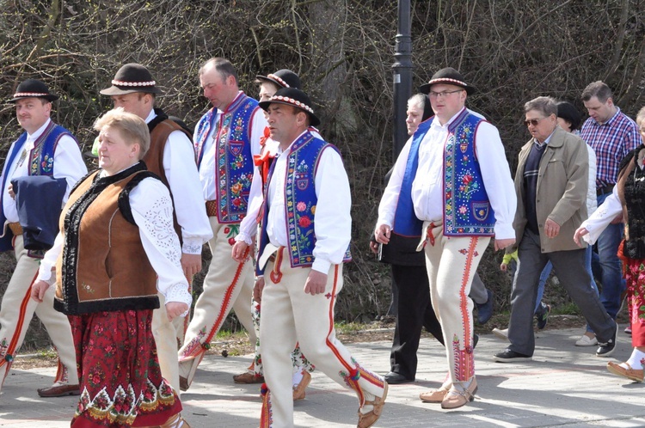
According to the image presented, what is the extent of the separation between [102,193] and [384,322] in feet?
31.7

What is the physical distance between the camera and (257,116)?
12654 mm

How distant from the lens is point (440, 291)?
11292 mm

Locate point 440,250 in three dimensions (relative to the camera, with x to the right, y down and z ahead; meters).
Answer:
(0.75, 0.23, 11.55)

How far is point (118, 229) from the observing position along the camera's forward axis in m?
8.49

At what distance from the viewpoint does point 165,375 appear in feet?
32.9

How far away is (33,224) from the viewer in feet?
37.8

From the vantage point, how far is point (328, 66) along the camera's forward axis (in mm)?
20374

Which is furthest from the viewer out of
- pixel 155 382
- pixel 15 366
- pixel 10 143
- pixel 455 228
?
pixel 10 143

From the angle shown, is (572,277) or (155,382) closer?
(155,382)

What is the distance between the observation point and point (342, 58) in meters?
20.2

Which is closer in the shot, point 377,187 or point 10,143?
point 10,143

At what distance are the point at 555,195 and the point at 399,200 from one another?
8.52ft

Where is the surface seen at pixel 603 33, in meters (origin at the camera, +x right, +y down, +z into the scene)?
(3.69, -2.37, 23.86)

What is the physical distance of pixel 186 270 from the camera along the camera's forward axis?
10291 mm

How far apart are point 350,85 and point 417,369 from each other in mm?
7819

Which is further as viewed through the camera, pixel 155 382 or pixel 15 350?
pixel 15 350

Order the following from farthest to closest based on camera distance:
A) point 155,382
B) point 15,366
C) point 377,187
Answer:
point 377,187, point 15,366, point 155,382

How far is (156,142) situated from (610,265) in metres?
7.11

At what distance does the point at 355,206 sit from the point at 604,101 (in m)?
4.88

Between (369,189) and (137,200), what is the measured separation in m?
13.0

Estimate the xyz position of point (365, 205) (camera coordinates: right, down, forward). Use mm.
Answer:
(509, -96, 21264)

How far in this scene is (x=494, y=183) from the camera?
11.2 metres
